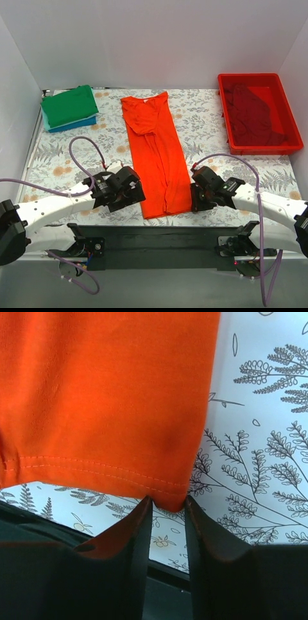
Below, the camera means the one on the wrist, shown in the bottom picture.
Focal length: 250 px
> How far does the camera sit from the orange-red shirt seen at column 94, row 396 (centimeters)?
13.0 cm
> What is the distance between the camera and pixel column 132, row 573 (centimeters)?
7.4 cm
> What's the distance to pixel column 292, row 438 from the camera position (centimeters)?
11.5 cm
